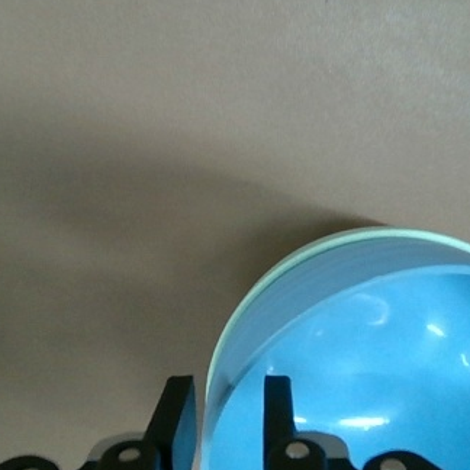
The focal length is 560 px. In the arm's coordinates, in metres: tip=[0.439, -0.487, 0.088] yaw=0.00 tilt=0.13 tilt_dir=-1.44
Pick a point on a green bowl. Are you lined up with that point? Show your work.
Green bowl: at (296, 271)
Spot straight below the gripper: (229, 406)
Gap right in the image ≈ 0.022 m
Gap up in the image ≈ 0.028 m
Image right, in the arm's axes = (cos(yaw), sin(yaw)) = (cos(0.00), sin(0.00)) = (1.000, 0.000)
Image up, in the arm's axes = (-sin(yaw), cos(yaw)) = (0.000, 1.000)
Move = gap right × image right + gap up × image up = 0.022 × (1.000, 0.000) + 0.028 × (0.000, 1.000) = (0.022, 0.028) m
Target = tip + move = (0.439, -0.487) + (0.022, 0.028) = (0.461, -0.459) m
Distance to move = √(0.022² + 0.028²) = 0.036 m
Lined up (within 0.02 m)? 0.036 ≥ 0.02, so no
